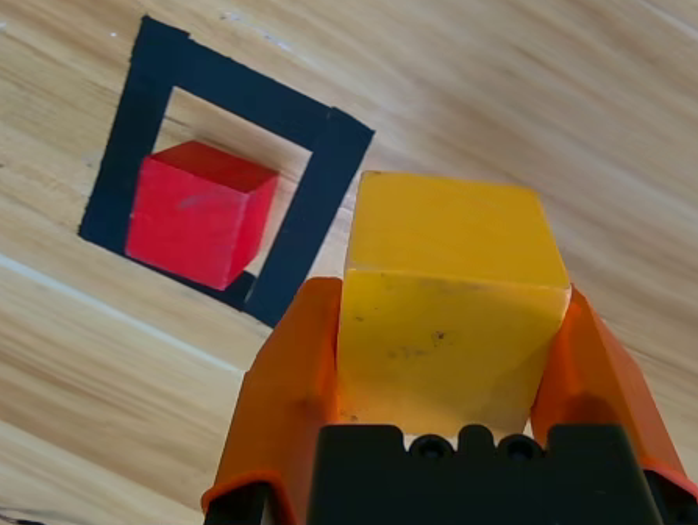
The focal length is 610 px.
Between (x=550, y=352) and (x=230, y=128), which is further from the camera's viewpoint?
(x=230, y=128)

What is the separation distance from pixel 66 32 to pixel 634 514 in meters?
0.269

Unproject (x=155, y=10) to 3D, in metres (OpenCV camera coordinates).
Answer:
(-0.076, -0.099, 0.247)

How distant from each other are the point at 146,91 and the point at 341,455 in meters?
0.220

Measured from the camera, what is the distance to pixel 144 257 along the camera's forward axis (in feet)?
0.788

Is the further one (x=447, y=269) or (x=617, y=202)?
(x=617, y=202)

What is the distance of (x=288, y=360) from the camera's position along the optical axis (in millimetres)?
116

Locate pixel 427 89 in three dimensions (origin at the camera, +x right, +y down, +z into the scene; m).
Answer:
(0.031, -0.067, 0.237)

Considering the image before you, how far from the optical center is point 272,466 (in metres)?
0.093

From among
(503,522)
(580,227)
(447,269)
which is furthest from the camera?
(580,227)

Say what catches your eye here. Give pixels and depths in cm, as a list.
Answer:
- black tape square (309,207): 26.2 cm
- yellow cube (445,300): 11.9 cm
- red cube (195,213): 22.7 cm

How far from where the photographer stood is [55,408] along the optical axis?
1.061 feet

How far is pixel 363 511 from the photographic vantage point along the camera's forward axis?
7.1 cm

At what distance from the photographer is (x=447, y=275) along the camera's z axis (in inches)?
4.62

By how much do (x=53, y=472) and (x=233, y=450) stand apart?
0.289 meters

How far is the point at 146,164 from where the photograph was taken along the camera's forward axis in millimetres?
224

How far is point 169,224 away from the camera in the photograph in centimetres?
23.1

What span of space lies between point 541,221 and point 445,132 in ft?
0.370
